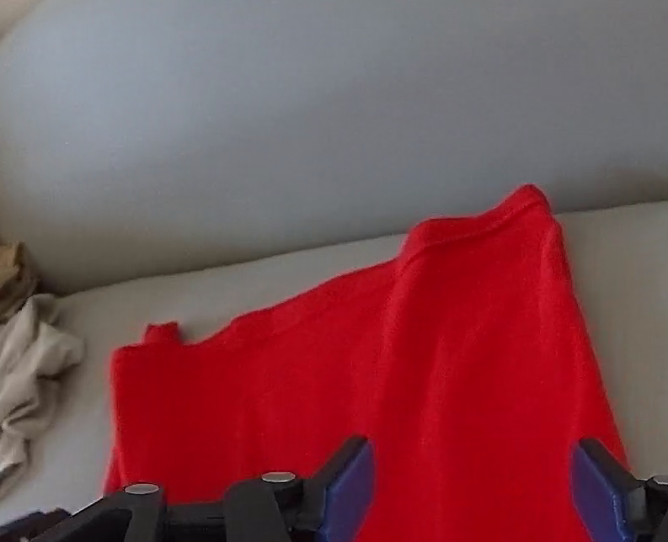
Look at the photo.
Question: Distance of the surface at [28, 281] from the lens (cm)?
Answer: 64.0 centimetres or so.

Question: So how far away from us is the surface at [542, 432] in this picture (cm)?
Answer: Estimated at 23.6 centimetres.

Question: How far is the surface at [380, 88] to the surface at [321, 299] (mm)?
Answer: Just about 125 millimetres.

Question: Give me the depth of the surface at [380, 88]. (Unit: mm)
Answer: Looks like 355 millimetres.

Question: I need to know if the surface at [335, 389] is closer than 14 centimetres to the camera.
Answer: No.

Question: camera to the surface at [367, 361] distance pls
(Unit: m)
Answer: Approximately 0.312 metres.

